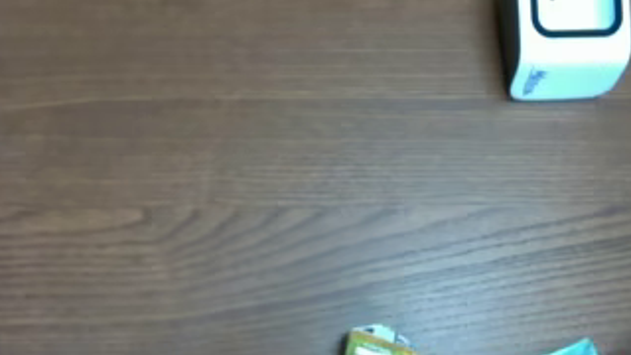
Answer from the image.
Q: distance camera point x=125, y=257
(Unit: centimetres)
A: It's 48.2 centimetres away.
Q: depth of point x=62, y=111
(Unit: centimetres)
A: That's 52.0 centimetres.
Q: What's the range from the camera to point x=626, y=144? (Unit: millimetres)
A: 502 millimetres, roughly.
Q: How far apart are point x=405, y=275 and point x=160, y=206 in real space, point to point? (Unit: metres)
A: My estimate is 0.188 metres.
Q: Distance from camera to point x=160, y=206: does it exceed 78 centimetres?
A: no
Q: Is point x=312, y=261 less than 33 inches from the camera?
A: yes
